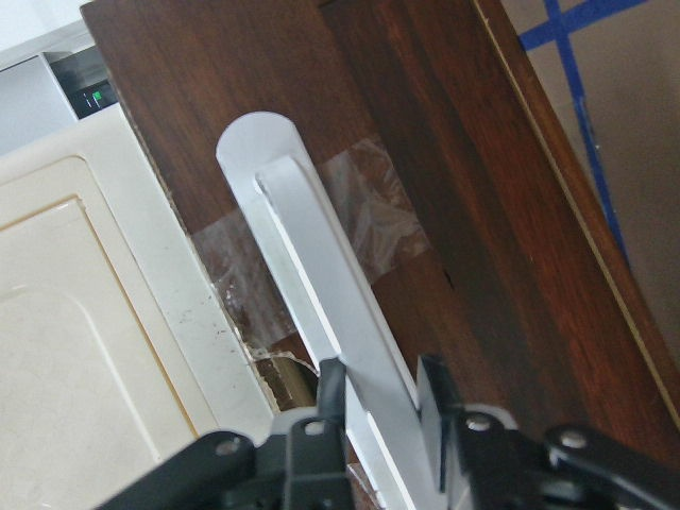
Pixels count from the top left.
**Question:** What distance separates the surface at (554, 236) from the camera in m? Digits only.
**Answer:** 0.269

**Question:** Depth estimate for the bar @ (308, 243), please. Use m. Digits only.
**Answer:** 0.143

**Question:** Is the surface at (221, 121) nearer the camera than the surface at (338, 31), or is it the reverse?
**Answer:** surface at (221, 121)

